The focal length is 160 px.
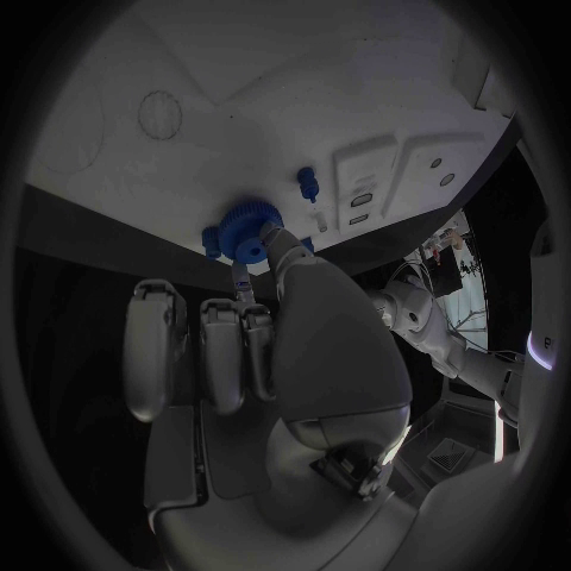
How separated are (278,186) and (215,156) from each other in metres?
0.054

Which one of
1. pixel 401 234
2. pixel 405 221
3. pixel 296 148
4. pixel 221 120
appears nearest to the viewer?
pixel 221 120

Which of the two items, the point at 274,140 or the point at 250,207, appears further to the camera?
the point at 250,207

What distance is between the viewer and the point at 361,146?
89 millimetres

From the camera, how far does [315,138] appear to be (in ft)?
0.277

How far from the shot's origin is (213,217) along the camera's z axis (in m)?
0.130

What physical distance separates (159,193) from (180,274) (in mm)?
145

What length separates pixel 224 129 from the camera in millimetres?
67

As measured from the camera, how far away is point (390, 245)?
13.38 inches

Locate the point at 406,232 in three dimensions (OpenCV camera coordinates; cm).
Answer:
(27.2, -9.2, 27.8)

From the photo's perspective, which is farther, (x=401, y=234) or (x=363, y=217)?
(x=401, y=234)

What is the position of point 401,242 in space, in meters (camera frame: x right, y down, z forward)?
(0.301, -0.087, 0.328)

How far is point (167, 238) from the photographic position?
131mm

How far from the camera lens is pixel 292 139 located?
83 millimetres

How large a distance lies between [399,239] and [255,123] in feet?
1.235

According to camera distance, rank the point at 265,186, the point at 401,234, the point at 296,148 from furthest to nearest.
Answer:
the point at 401,234
the point at 265,186
the point at 296,148

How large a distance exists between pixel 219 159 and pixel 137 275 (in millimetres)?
192

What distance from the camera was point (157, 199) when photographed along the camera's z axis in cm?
8.9

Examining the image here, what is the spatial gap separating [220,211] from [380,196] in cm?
15.7

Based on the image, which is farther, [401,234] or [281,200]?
[401,234]

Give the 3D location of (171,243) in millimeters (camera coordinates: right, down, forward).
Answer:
(-113, -35, 141)

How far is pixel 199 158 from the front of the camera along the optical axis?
0.078m

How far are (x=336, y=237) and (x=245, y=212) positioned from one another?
158 millimetres
